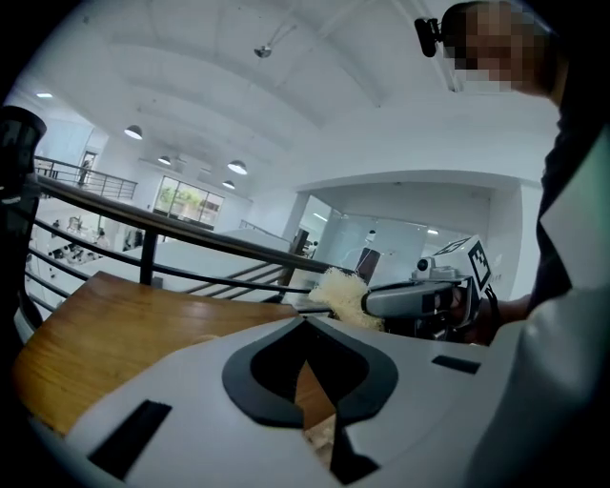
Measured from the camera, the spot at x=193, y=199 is 215 inches away.
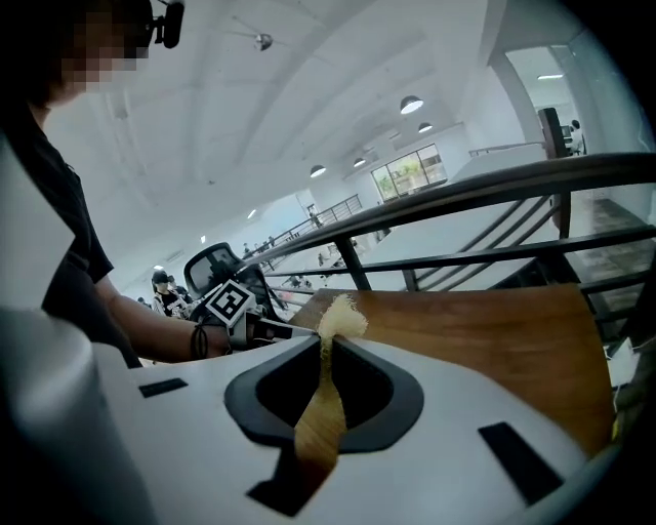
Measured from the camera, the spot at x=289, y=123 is 128 inches away.
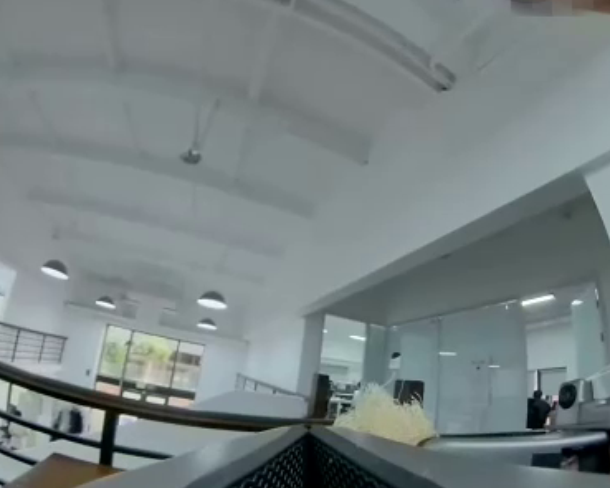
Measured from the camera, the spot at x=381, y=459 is 2 inches away.
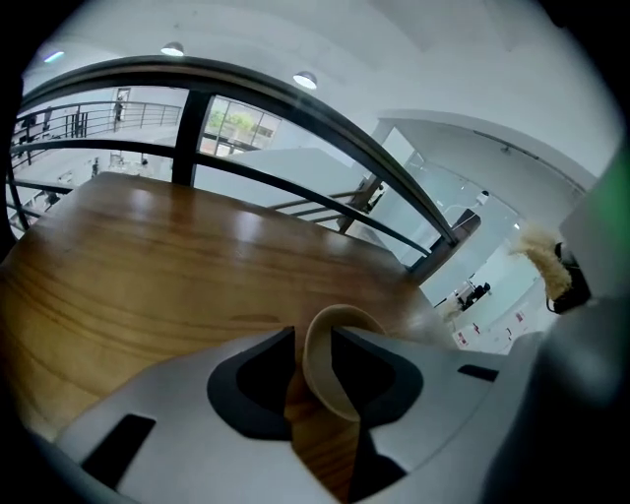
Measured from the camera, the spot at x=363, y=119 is 99 inches away.
